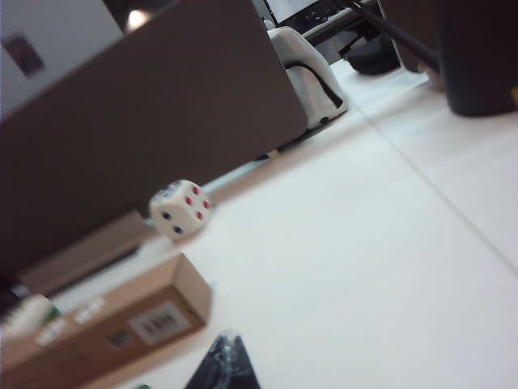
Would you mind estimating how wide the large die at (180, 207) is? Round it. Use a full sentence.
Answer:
The width across the large die at (180, 207) works out to 11 cm.
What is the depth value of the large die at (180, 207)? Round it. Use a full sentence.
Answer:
The distance between the lens and the large die at (180, 207) is 64 cm.
